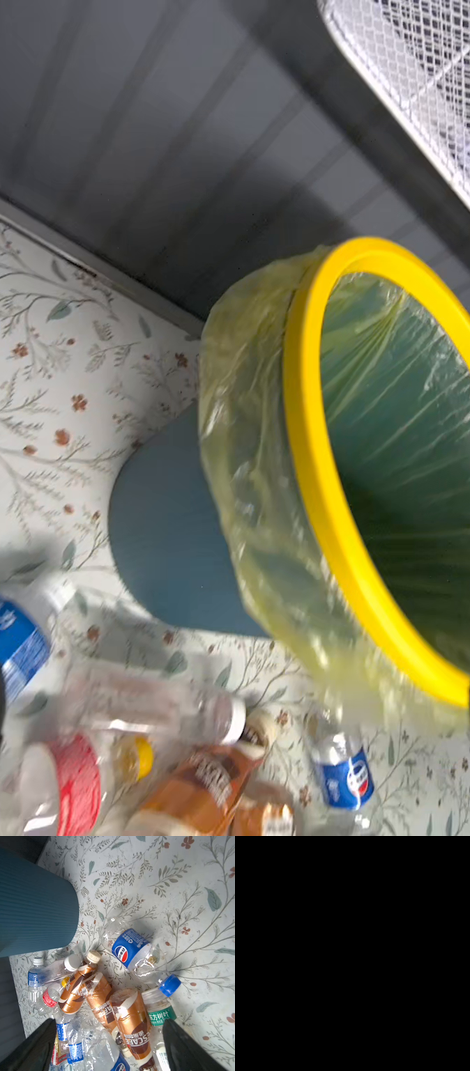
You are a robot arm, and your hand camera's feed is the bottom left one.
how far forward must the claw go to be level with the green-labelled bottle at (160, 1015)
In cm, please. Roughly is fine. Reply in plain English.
8 cm more.
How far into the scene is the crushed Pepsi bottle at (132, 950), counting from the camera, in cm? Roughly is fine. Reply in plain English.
Roughly 21 cm from the viewpoint.
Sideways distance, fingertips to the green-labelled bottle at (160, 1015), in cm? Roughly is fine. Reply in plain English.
Just about 8 cm right.
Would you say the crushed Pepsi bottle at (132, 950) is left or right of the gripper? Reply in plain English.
I'd say right.
